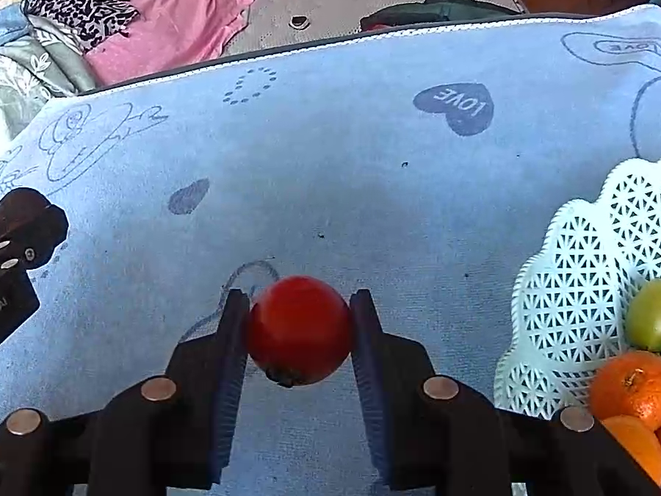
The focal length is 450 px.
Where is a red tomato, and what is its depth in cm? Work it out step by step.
Location: (298, 325)
Edges: (259, 365), (340, 294)
Span in pixels = sqrt((340 - 259)**2 + (365 - 294)**2) = 108 px
Actual span ~ 2.8 cm
Depth = focal length * actual span / span in pixels = 450 * 2.8 / 108 = 11.7 cm
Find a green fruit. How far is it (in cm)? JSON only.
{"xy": [653, 314], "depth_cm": 14.5}
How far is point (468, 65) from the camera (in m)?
0.379
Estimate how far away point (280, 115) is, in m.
0.389
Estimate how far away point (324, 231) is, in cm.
27.5
